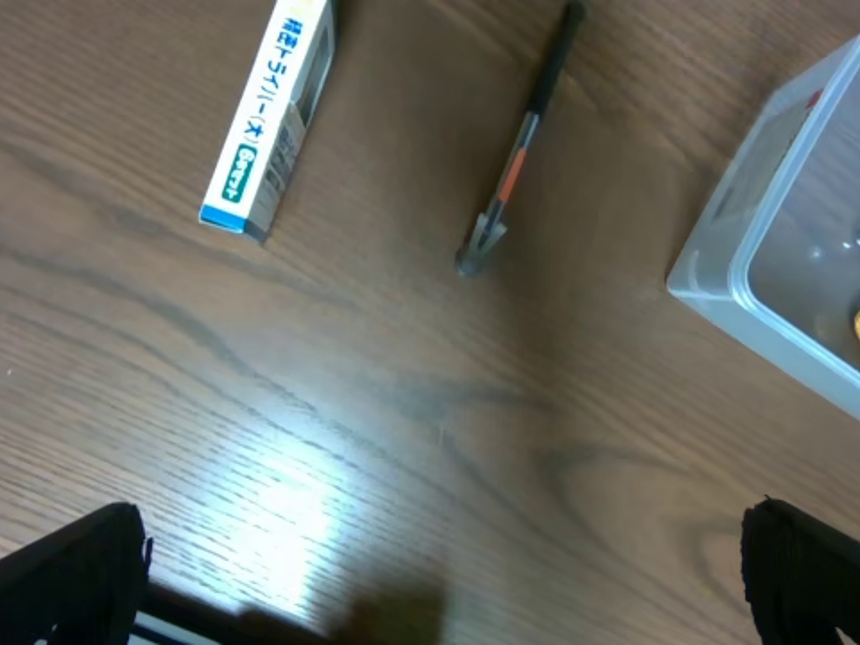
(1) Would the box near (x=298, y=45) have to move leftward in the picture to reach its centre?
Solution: no
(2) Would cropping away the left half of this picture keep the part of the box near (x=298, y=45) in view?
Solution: no
